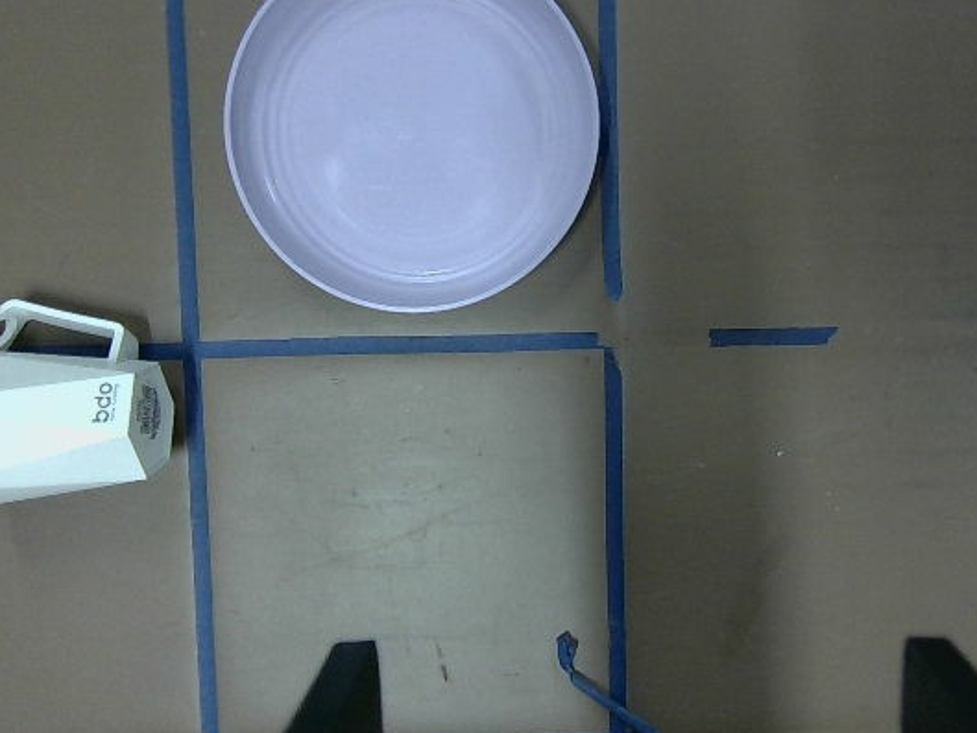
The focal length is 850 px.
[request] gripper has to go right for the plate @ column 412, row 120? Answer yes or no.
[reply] no
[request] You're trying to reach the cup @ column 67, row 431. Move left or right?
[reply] left
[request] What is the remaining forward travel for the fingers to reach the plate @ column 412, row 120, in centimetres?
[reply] 33.4
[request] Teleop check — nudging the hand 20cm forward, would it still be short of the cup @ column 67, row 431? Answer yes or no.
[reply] yes
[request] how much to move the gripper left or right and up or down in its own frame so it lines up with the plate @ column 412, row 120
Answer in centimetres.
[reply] 10.6 left / 14.6 up
